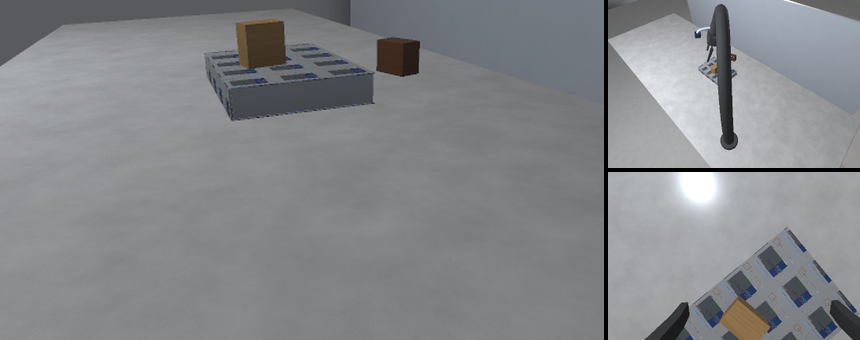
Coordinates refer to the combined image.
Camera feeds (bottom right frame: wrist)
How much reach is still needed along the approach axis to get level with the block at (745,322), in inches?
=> Roughly 2.7 inches.
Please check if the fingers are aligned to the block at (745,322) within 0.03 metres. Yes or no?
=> No.
